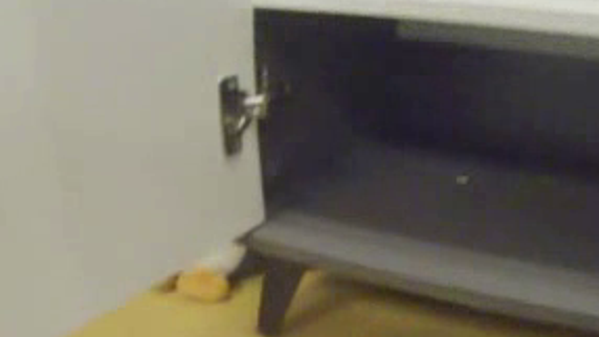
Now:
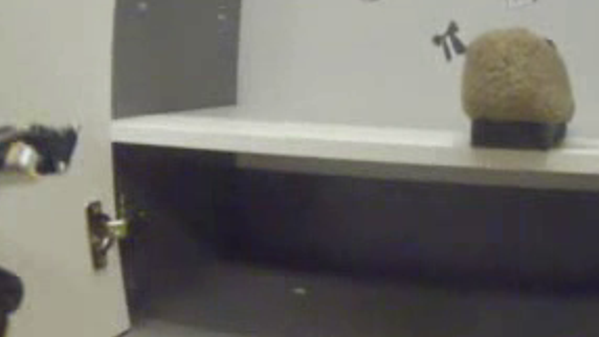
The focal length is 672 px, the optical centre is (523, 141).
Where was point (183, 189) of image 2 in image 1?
[336, 60]
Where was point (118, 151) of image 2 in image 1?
[260, 18]
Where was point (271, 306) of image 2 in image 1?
[429, 198]
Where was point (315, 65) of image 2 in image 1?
out of view
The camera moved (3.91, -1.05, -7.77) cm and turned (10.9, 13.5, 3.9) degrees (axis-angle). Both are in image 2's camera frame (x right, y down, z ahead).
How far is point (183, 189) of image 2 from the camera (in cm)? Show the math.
Same point in image 1: (336, 60)
Lens distortion: too large to triangulate
Depth by eye ≈ 62.2 cm
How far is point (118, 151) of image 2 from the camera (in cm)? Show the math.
Same point in image 1: (260, 18)
Lens distortion: too large to triangulate
Depth by eye ≈ 50.2 cm
